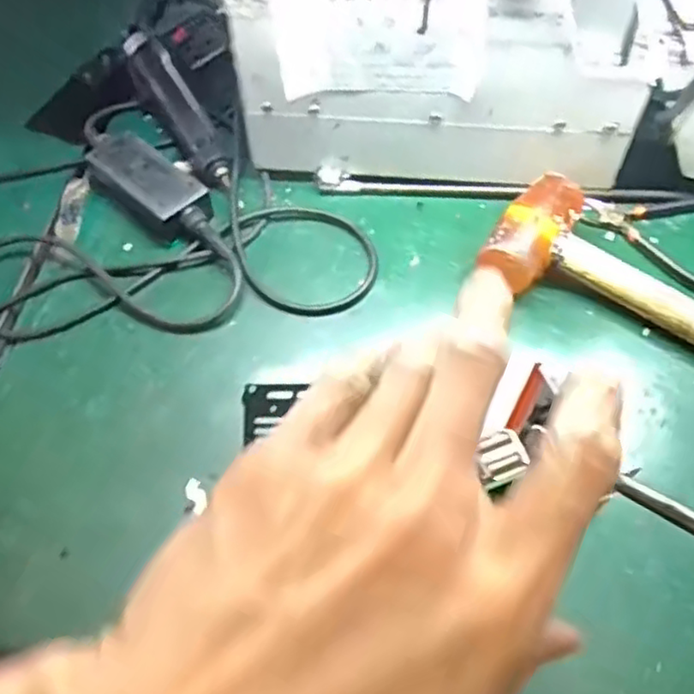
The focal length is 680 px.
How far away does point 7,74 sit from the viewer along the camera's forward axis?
1.26 metres

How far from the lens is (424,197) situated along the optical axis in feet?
2.02

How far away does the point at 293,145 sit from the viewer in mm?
596

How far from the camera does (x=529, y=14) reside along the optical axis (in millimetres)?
478

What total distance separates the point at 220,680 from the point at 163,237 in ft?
1.68

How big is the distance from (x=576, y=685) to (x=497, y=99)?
42.7 cm

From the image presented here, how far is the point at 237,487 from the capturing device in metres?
0.15

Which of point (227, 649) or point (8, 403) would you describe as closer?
point (227, 649)

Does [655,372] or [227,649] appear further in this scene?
[655,372]

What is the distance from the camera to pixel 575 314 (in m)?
0.55

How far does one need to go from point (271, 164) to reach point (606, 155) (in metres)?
0.29

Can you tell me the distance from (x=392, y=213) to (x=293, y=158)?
9.9cm

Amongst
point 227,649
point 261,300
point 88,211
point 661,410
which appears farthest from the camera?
point 88,211

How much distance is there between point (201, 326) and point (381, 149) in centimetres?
22.1

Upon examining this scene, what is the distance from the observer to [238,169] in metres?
0.62

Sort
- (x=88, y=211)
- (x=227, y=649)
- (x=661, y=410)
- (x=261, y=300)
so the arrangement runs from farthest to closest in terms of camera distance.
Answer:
(x=88, y=211) > (x=261, y=300) > (x=661, y=410) > (x=227, y=649)

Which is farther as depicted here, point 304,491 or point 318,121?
point 318,121

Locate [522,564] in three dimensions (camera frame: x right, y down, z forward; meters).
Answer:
(0.038, 0.047, 0.145)

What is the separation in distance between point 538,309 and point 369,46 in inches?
9.33

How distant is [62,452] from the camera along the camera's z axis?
1.651ft

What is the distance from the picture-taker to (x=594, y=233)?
58.4 cm

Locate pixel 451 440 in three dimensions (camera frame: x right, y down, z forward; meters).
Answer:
(0.024, 0.021, 0.154)

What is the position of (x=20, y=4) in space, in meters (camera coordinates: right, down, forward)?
(-0.548, -0.573, 1.182)
